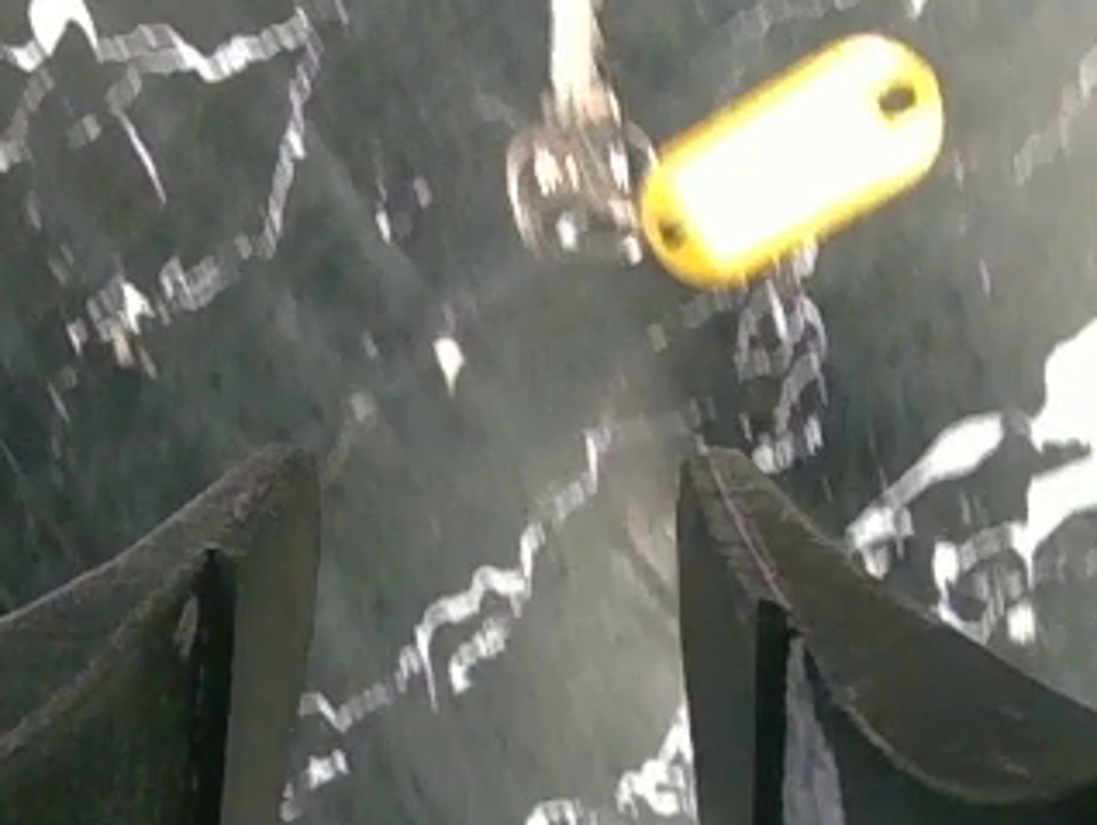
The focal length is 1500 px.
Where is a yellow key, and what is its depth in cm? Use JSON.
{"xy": [795, 163], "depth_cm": 22.7}
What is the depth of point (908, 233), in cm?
22.6
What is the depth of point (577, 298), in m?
0.241
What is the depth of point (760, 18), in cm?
23.3
